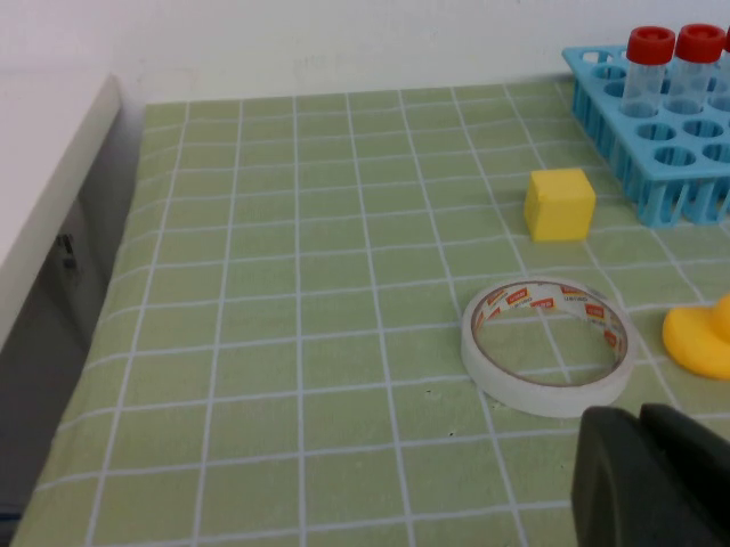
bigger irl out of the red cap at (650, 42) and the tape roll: the tape roll
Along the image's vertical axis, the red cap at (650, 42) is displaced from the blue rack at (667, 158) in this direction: up.
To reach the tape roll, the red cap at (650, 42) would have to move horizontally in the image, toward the left.
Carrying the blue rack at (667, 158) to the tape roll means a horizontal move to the left in the frame.
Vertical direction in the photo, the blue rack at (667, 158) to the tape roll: down.
